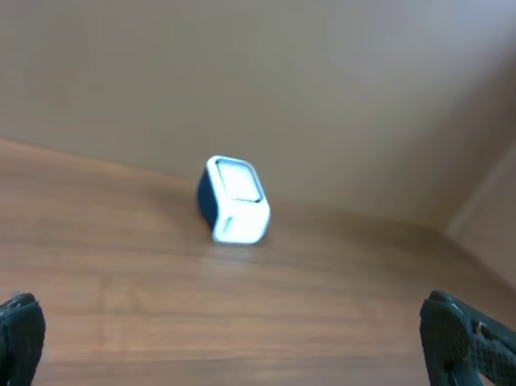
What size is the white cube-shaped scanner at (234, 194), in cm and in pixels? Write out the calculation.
Real size ≈ 13.7 cm
Endpoints: (234, 159), (234, 243)
Size in the image = 243 - 159 = 84 px
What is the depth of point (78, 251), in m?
0.42
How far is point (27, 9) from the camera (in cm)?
48.9
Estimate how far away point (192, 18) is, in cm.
55.4
